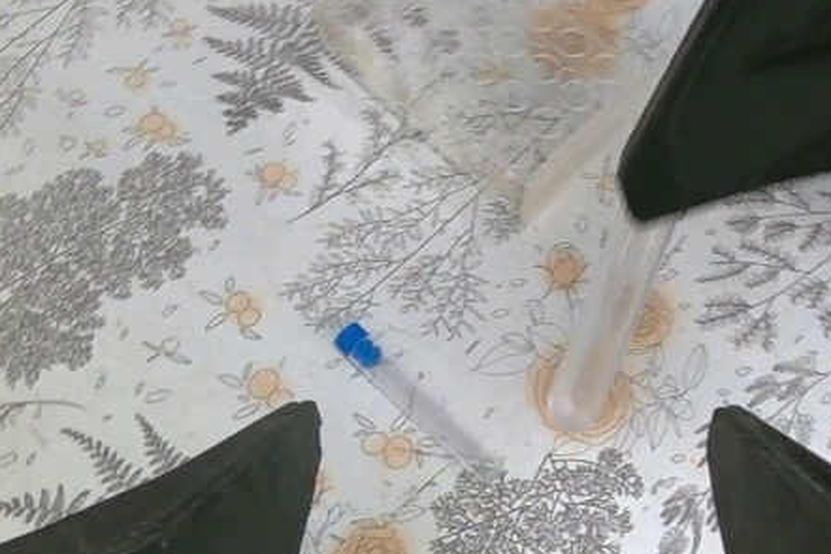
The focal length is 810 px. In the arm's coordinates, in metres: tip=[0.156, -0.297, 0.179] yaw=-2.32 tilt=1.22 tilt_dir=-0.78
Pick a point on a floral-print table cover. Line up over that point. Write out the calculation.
Floral-print table cover: at (76, 198)
Where the gripper would land: (485, 521)
Offset right in the image ≈ -0.176 m
Offset up in the image ≈ 0.132 m
Image right, in the arm's axes = (cos(yaw), sin(yaw)) = (cos(-2.32), sin(-2.32)) = (-0.681, -0.732)
Image up, in the arm's axes = (-sin(yaw), cos(yaw)) = (0.732, -0.681)
Move = offset right × image right + offset up × image up = -0.176 × (-0.681, -0.732) + 0.132 × (0.732, -0.681) = (0.216, 0.039) m
New position = tip + move = (0.156, -0.297) + (0.216, 0.039) = (0.372, -0.258) m
Distance to move = √(0.216² + 0.039²) = 0.219 m
Lined up to begin with (within 0.02 m)? 0.219 ≥ 0.02, so no
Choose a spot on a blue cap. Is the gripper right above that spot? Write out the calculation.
Blue cap: at (360, 349)
Where the gripper would land: (485, 521)
Offset right in the image ≈ -0.050 m
Offset up in the image ≈ 0.065 m
Image right, in the arm's axes = (cos(yaw), sin(yaw)) = (cos(-2.32), sin(-2.32)) = (-0.681, -0.732)
Image up, in the arm's axes = (-sin(yaw), cos(yaw)) = (0.732, -0.681)
Move = offset right × image right + offset up × image up = -0.050 × (-0.681, -0.732) + 0.065 × (0.732, -0.681) = (0.082, -0.008) m
New position = tip + move = (0.156, -0.297) + (0.082, -0.008) = (0.238, -0.305) m
Distance to move = √(0.082² + (-0.008)²) = 0.082 m
Lined up (within 0.02 m)? 0.082 ≥ 0.02, so no
